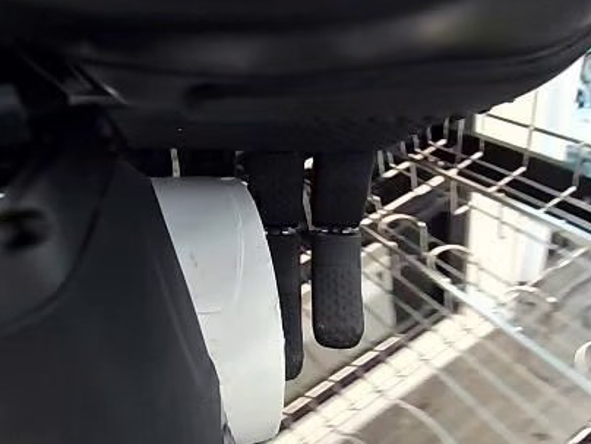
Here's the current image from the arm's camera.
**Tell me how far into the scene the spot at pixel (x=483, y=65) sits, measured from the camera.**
Approx. 6.2 cm.

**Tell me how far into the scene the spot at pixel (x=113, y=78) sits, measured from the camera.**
Approx. 5.7 cm.

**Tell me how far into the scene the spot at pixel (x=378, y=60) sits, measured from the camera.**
Approx. 6.0 cm.

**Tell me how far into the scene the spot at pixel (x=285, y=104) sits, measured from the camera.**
Approx. 6.7 cm.

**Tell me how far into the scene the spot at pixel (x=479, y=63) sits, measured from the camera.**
Approx. 6.2 cm.

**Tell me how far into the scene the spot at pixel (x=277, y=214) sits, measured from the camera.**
Approx. 14.2 cm.

